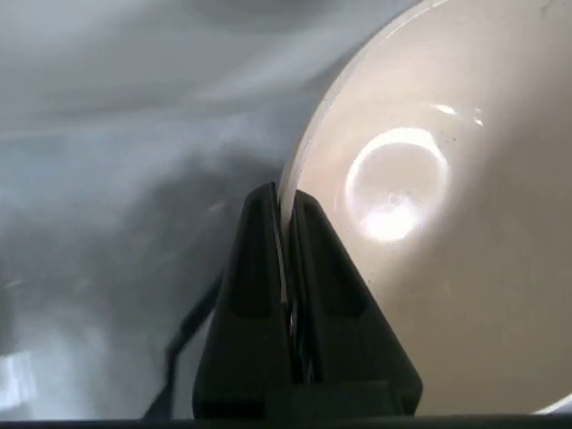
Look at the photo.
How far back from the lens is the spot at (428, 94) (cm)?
16 centimeters
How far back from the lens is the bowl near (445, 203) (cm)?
19 centimeters
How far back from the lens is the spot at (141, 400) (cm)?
65 centimeters
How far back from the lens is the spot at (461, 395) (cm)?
15 centimeters
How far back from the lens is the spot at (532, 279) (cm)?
17 centimeters
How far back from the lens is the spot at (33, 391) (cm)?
60 centimeters
